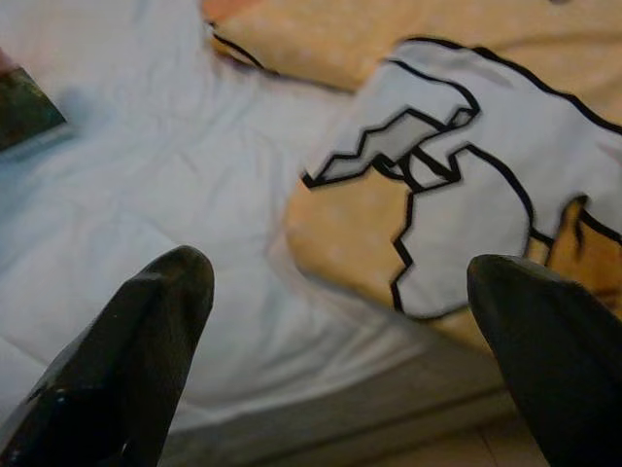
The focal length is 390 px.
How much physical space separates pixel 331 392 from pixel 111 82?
0.352 meters

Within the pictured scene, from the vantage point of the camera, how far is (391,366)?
0.305 m

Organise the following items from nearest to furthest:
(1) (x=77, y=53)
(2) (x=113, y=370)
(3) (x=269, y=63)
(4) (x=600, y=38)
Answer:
(2) (x=113, y=370) → (4) (x=600, y=38) → (3) (x=269, y=63) → (1) (x=77, y=53)

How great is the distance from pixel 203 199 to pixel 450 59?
0.701 ft

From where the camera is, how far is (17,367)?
0.818 ft

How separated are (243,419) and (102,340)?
0.269 meters

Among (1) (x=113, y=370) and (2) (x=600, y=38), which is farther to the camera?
(2) (x=600, y=38)

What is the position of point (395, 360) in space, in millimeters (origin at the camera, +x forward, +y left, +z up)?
(300, -67, -100)

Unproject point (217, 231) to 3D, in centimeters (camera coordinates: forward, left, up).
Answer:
(28.0, 6.5, -0.1)

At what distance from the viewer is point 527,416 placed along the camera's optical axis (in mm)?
79

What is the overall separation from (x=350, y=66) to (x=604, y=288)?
0.880 feet

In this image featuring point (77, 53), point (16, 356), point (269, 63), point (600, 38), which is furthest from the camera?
point (77, 53)

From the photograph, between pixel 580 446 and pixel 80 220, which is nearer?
pixel 580 446

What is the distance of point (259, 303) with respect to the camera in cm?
27.0

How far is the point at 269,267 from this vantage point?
0.898 feet

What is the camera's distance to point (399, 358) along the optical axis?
0.989 feet

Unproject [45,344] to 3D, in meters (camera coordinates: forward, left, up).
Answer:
(0.252, 0.168, -0.074)

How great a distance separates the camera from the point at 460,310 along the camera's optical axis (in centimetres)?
27.3

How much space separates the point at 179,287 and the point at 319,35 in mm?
327

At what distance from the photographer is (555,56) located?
0.942ft

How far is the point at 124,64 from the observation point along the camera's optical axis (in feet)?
1.321

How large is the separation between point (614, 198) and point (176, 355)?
31.8cm

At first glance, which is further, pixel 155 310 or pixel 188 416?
pixel 188 416
